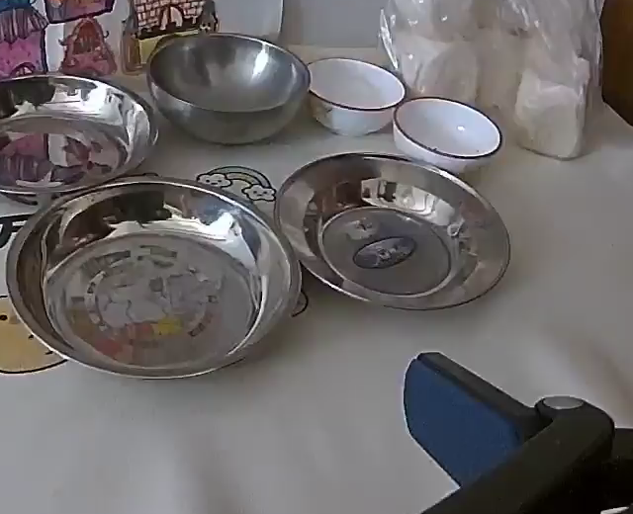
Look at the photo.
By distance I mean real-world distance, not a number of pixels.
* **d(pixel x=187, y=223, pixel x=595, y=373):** 29 cm
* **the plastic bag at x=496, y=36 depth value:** 61 cm
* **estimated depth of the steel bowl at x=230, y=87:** 59 cm
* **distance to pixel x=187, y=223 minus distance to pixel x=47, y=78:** -8 cm
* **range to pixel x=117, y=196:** 47 cm
